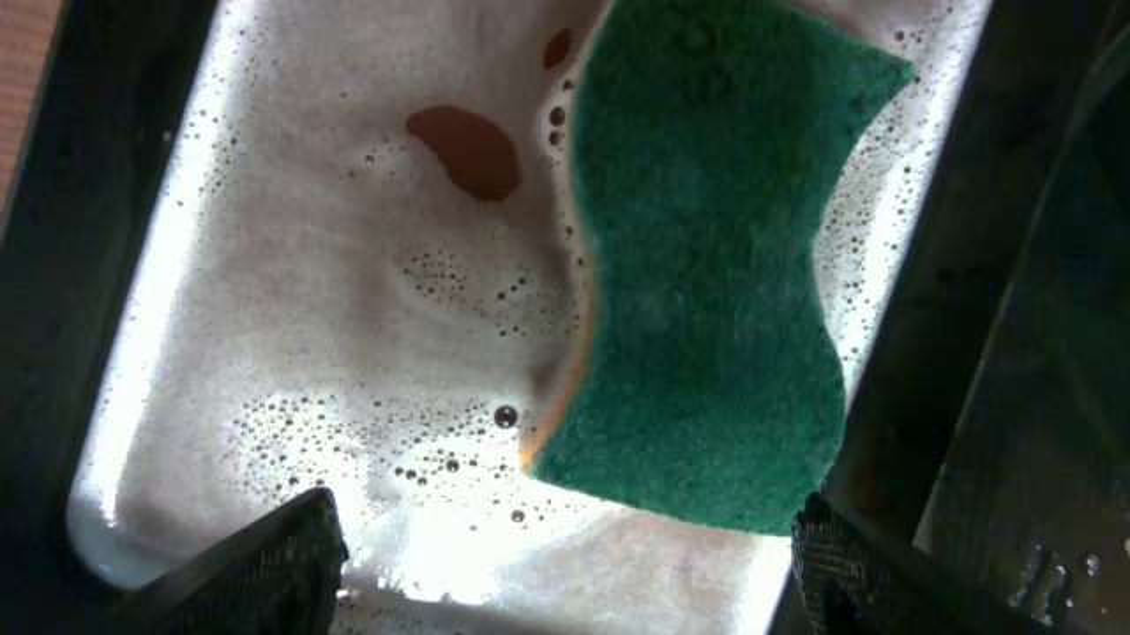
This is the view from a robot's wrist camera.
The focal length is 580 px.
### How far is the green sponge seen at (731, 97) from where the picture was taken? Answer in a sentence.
It's 11.8 centimeters away.

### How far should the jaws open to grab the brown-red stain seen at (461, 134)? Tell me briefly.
Approximately 1.6 centimeters.

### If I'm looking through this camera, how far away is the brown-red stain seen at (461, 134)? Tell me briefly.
Estimated at 13.4 centimeters.

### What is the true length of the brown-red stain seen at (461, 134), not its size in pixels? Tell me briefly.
Estimated 2.6 centimeters.

